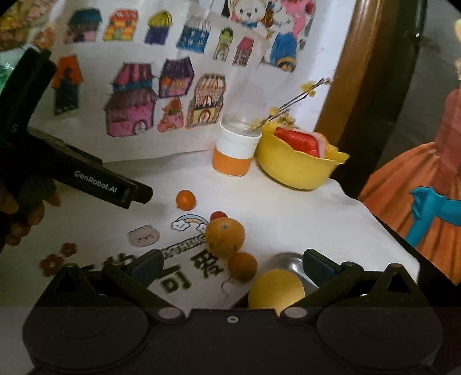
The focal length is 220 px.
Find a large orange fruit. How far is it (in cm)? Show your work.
Location: (224, 234)
Endpoints: (218, 257), (230, 218)
Size in pixels = √((230 − 218)² + (257 − 218)²) = 41 px
True size ≈ 4.7 cm
Distance from the camera = focal length × true size / size in pixels = 220 × 4.7 / 41 = 25.2 cm
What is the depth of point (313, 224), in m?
0.362
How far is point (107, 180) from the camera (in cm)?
13.5
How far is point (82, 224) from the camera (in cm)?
22.5
